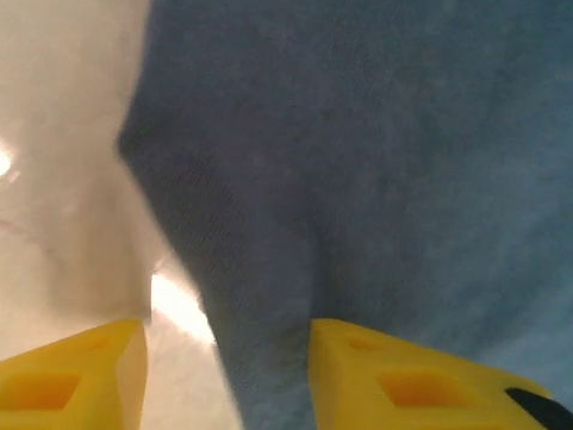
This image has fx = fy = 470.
- Robot, how far are your fingertips from the cloth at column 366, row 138 (centimetres)?
= 4.8
